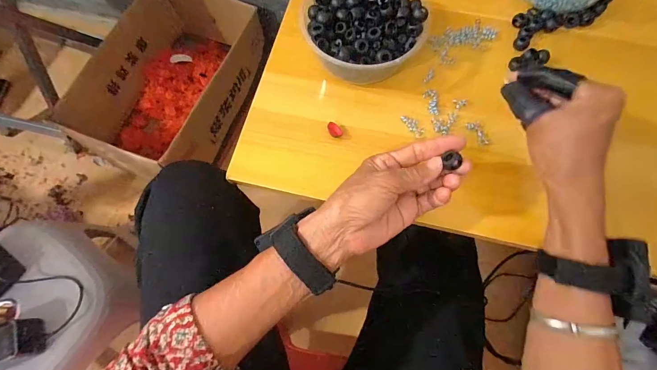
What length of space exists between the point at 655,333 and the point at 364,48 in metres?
0.581

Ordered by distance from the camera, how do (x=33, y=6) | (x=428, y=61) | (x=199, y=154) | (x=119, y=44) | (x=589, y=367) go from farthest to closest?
(x=33, y=6)
(x=119, y=44)
(x=199, y=154)
(x=428, y=61)
(x=589, y=367)

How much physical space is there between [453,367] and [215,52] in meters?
1.008

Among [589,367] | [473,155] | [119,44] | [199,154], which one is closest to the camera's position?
[589,367]

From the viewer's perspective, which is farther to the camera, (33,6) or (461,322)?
(33,6)

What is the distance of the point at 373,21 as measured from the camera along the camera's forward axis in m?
0.352

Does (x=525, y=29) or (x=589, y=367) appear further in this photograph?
(x=525, y=29)

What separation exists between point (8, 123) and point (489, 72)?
1254 mm

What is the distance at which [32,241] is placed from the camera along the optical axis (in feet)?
1.712

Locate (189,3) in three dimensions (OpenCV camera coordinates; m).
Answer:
(-0.399, -0.522, 0.908)

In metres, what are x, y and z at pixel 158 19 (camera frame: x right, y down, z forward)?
(-0.479, -0.467, 0.888)

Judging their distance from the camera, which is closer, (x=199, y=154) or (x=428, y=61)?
(x=428, y=61)

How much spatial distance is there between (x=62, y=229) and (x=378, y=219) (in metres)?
0.595

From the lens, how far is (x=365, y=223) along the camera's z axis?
267 millimetres

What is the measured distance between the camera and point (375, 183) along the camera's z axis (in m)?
0.264

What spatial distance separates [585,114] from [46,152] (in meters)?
1.239

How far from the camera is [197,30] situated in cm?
94.6

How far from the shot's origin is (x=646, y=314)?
0.470 metres

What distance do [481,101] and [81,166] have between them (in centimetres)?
104.9

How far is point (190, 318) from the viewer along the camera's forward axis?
265mm

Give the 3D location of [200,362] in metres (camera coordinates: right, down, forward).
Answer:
(-0.104, 0.143, 0.257)

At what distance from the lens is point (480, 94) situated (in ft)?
1.262

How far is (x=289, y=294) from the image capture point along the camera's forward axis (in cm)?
27.5
